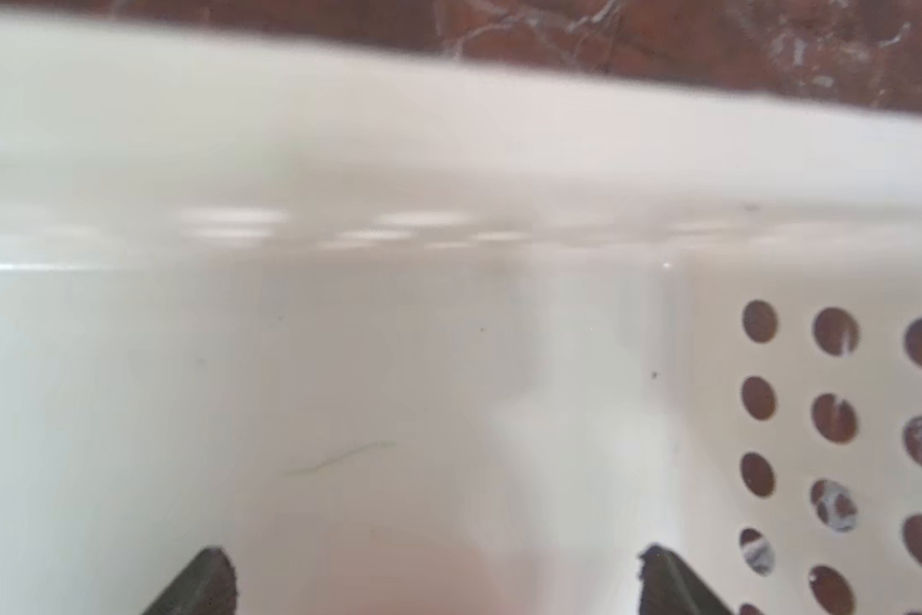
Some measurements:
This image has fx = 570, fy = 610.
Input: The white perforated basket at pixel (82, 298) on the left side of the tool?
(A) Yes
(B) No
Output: A
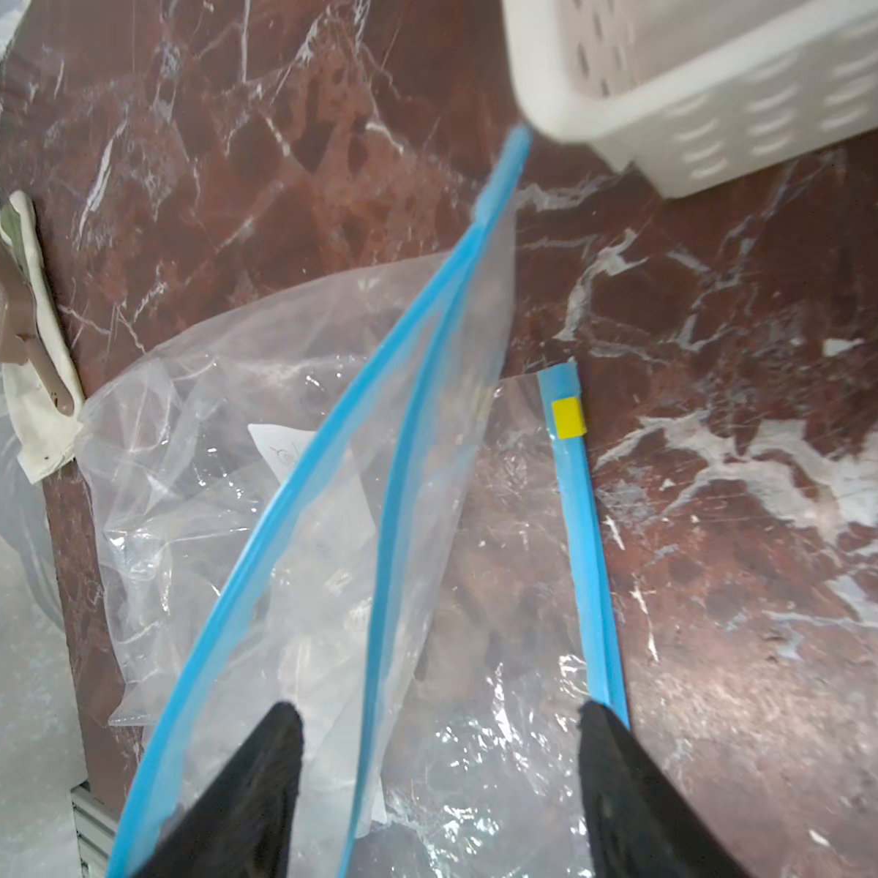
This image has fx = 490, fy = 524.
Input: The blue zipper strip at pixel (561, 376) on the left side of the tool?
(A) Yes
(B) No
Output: B
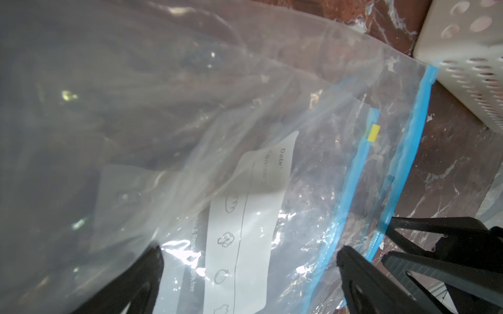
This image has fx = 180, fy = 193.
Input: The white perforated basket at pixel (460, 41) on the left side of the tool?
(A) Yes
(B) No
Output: B
